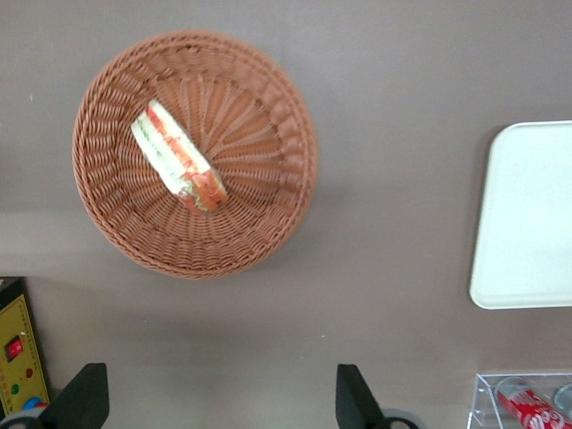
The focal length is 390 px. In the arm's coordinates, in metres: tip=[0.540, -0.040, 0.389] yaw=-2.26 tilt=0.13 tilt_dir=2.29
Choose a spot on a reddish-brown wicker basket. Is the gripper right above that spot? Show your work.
Reddish-brown wicker basket: at (261, 209)
Going straight down, the gripper lands at: (249, 203)
Offset right in the picture ≈ 0.018 m
Offset up in the picture ≈ -0.009 m
Picture right, in the arm's axes = (cos(yaw), sin(yaw)) = (cos(-2.26), sin(-2.26)) = (-0.636, -0.772)
Picture up, in the arm's axes = (-sin(yaw), cos(yaw)) = (0.772, -0.636)
Move = offset right × picture right + offset up × picture up = 0.018 × (-0.636, -0.772) + (-0.009) × (0.772, -0.636) = (-0.018, -0.008) m
Target = tip + move = (0.540, -0.040) + (-0.018, -0.008) = (0.522, -0.048) m
Length of the move = √((-0.018)² + (-0.008)²) = 0.01970 m
Lined up (within 0.02 m)? 0.01970 < 0.02, so yes
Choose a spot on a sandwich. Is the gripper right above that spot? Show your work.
Sandwich: at (178, 158)
Going straight down, the gripper lands at: (249, 203)
Offset right in the picture ≈ -0.070 m
Offset up in the picture ≈ 0.066 m
Picture right, in the arm's axes = (cos(yaw), sin(yaw)) = (cos(-2.26), sin(-2.26)) = (-0.636, -0.772)
Picture up, in the arm's axes = (-sin(yaw), cos(yaw)) = (0.772, -0.636)
Move = offset right × picture right + offset up × picture up = -0.070 × (-0.636, -0.772) + 0.066 × (0.772, -0.636) = (0.095, 0.012) m
Target = tip + move = (0.540, -0.040) + (0.095, 0.012) = (0.635, -0.028) m
Length of the move = √(0.095² + 0.012²) = 0.096 m
Lined up (within 0.02 m)? 0.096 ≥ 0.02, so no
